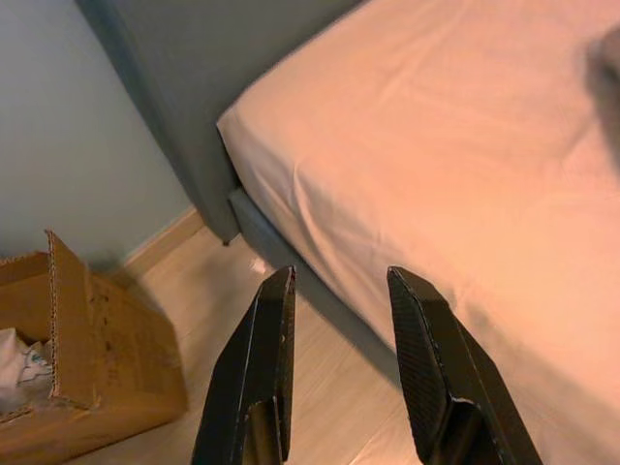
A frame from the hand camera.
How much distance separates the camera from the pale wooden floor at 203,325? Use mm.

Looks like 819mm.

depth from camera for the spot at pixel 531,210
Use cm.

I'd estimate 39.4cm.

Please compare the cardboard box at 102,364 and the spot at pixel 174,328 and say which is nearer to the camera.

The cardboard box at 102,364, I think.

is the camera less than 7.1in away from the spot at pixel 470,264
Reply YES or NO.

NO

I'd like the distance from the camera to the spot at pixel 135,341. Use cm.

Maybe 63.0cm.

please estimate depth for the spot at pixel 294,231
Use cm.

About 53.1cm from the camera.

